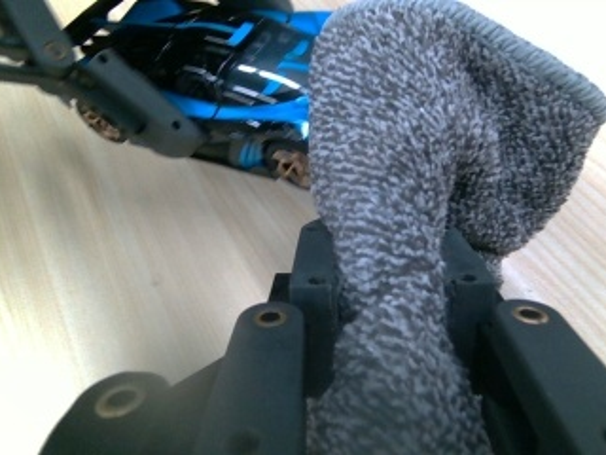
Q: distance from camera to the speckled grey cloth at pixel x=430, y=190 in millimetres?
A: 87 millimetres
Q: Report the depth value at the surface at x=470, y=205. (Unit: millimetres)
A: 105 millimetres
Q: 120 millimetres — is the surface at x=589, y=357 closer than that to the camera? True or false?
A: true
